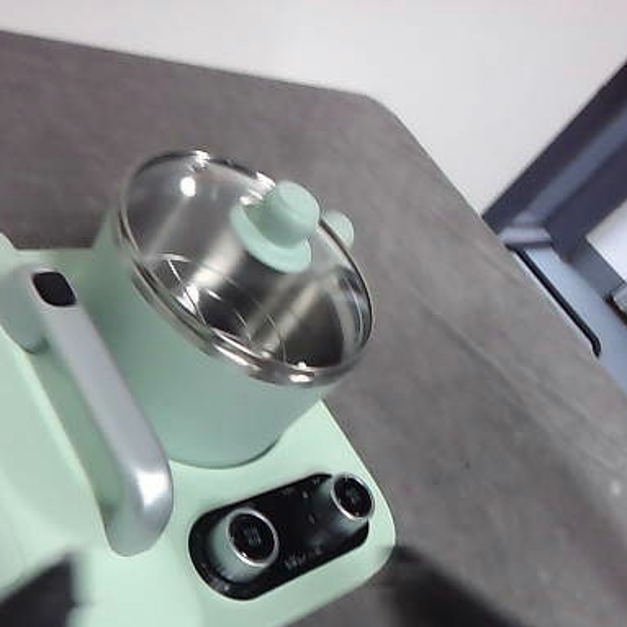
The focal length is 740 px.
> For a loop over y counting up from 0 in top-left-origin pixel coordinates, which is reached first, the lid or the knob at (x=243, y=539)?
the lid
> If x-coordinates increased from the right edge toward the left edge, would the side handle have a lower x-coordinate than the knob?
no
> In 'from the camera, the side handle is on the ___ of the lid', which option is correct, left or right?
left
